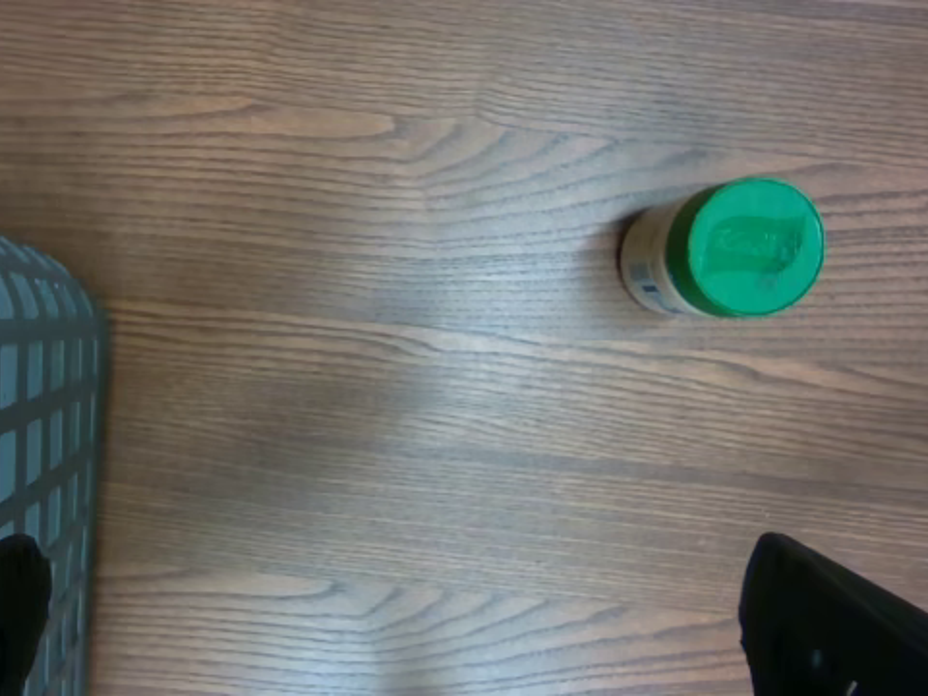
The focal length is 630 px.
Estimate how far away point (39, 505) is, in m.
0.273
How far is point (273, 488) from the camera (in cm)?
38.8
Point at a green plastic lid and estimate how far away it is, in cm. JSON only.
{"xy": [747, 238], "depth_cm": 29.3}
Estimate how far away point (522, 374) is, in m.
0.383
